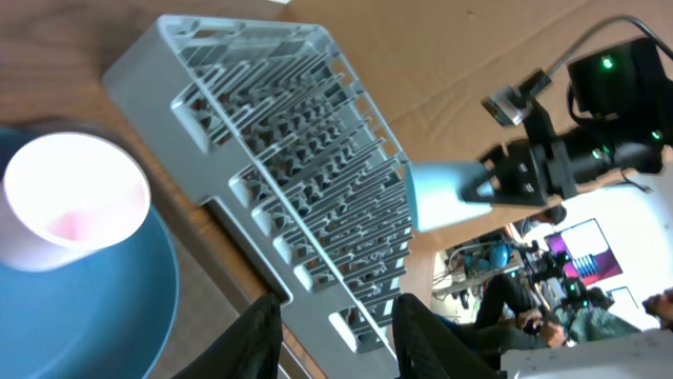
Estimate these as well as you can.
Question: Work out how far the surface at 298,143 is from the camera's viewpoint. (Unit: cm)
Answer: Approximately 59.9 cm

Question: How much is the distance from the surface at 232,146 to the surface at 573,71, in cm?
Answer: Approximately 36.3 cm

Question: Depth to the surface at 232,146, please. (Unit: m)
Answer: Approximately 0.342 m

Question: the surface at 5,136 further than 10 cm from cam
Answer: Yes

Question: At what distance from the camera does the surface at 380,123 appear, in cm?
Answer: Approximately 79.7 cm

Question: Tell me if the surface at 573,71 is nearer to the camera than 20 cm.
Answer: No

